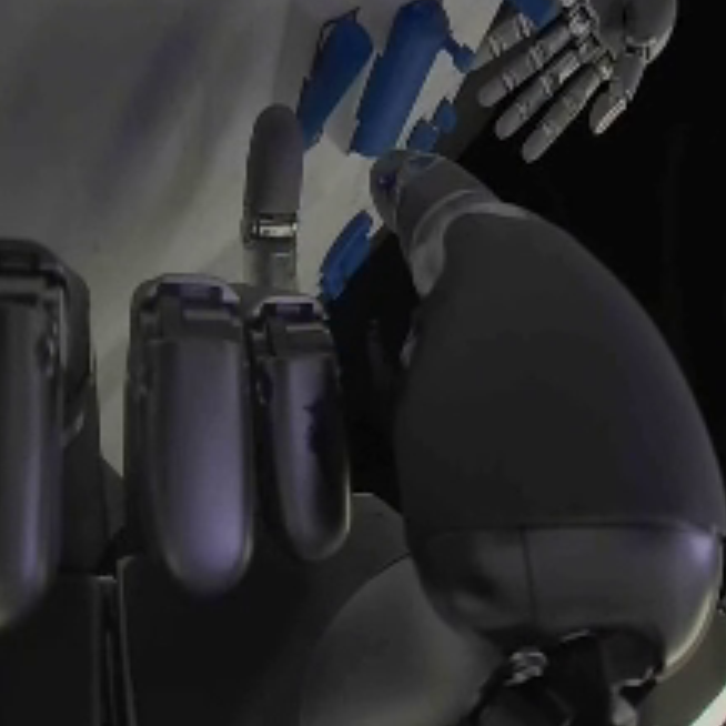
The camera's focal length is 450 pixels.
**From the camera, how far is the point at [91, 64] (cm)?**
Around 8.0 centimeters.

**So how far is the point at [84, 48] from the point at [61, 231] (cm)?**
Around 5.3 centimeters.

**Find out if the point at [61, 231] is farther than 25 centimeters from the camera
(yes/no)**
No.

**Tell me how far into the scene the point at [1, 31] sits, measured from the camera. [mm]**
Around 55 millimeters.

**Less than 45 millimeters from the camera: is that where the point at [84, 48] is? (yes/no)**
No.

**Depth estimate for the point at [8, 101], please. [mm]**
Around 67 millimeters.

